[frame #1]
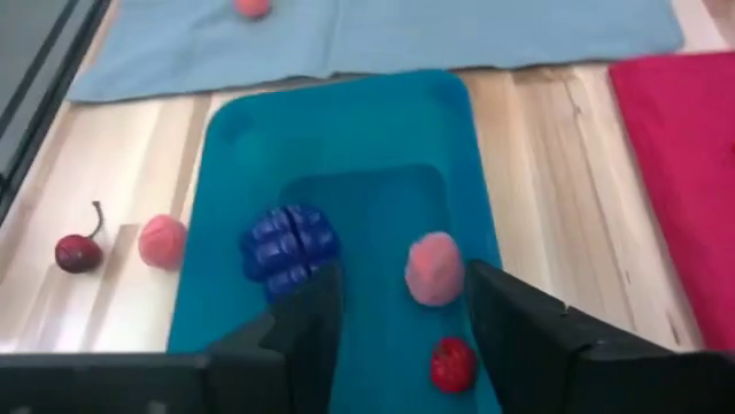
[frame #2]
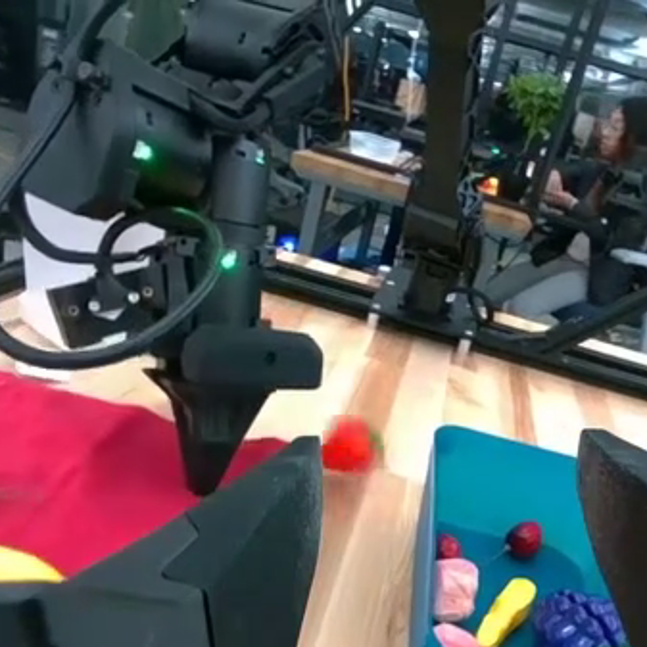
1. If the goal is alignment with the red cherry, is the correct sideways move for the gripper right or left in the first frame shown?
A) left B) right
A)
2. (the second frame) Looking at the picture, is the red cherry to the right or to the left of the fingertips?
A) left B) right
B)
